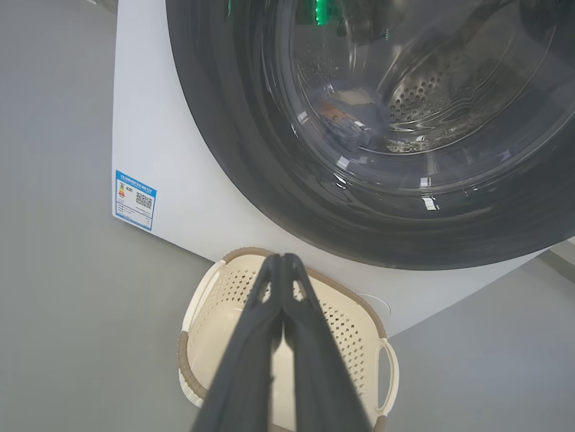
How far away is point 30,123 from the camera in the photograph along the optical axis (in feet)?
1.895

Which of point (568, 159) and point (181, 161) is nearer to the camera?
point (568, 159)

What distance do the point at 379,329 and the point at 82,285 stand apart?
0.452 m

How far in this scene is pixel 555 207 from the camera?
0.280 m

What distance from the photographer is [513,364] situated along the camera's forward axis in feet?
2.304

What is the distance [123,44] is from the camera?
304 millimetres

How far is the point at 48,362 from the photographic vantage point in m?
0.363

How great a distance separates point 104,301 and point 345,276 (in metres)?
0.370

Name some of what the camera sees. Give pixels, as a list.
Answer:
- clothes (342, 117)

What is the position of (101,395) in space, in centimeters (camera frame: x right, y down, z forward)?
(-23.2, 22.4, 36.5)

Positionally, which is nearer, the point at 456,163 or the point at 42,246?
the point at 456,163

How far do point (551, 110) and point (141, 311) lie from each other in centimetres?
55.7

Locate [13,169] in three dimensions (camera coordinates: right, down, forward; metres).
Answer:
(-0.482, -0.081, 0.502)

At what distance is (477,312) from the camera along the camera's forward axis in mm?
774

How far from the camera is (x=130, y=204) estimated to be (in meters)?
0.478

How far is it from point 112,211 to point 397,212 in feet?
1.594

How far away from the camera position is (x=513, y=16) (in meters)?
0.236
